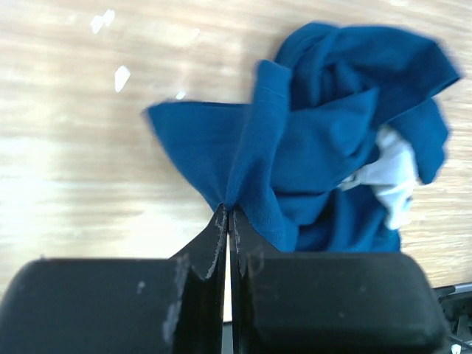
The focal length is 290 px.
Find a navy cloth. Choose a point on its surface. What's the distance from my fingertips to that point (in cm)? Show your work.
Where the fingertips would meet: pixel (230, 214), depth ~ 14.9 cm
Navy cloth: pixel (220, 147), depth ~ 18.2 cm
Forward = object depth - fingertip depth = 18.2 - 14.9 = 3.3 cm
Right of the fingertips ~ -0.7 cm
Down from the fingertips ~ -3.8 cm
Distance = sqrt(forward**2 + right**2 + down**2) = sqrt(3.3**2 + (-0.7)**2 + (-3.8)**2) = 5.1 cm
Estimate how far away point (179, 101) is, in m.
0.24
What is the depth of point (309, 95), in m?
0.22
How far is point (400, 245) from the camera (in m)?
0.31
